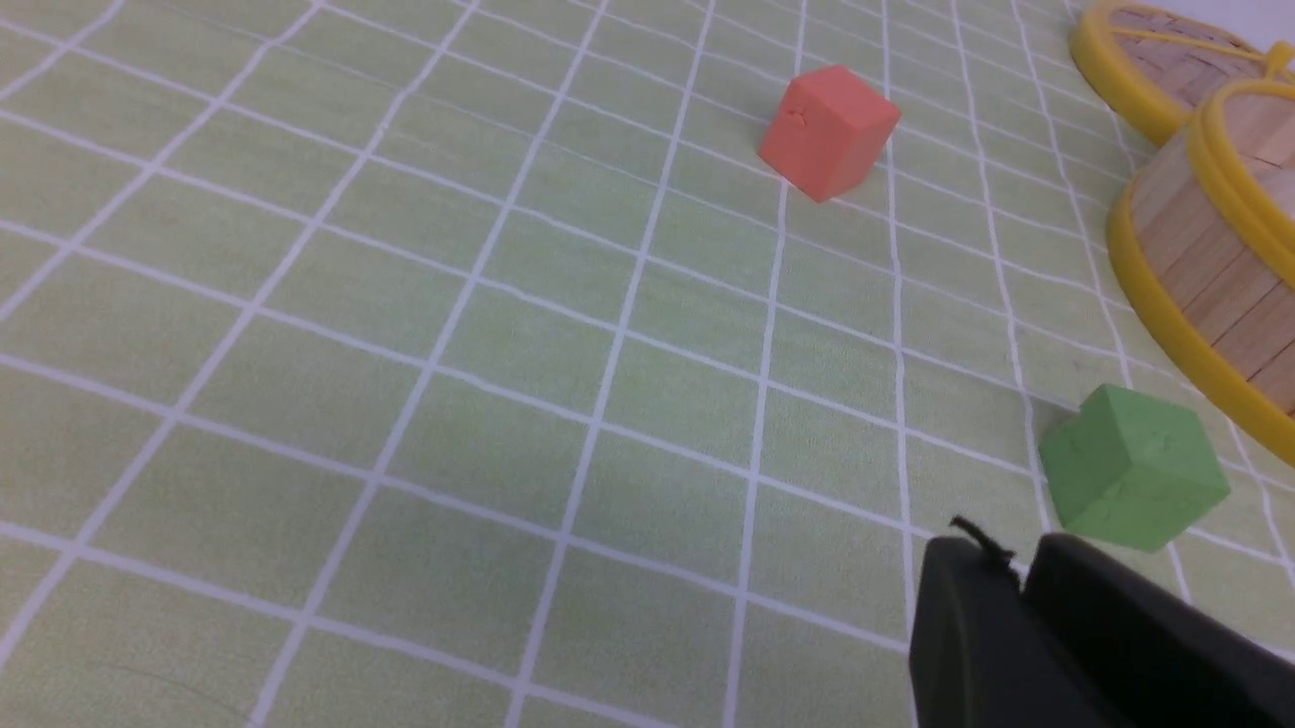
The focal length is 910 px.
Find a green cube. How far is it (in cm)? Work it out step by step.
Pixel: (1130, 461)
Edge pixels: (1060, 520), (1197, 416)
Apparent span = √((1197 − 1060)² + (520 − 416)²) = 172 px
Real span ≈ 5.5 cm
Depth = focal length × real span / apparent span = 910 × 5.5 / 172 = 29.1 cm
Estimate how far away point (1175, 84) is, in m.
0.561
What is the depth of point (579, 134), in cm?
36.5
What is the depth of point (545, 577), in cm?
23.1
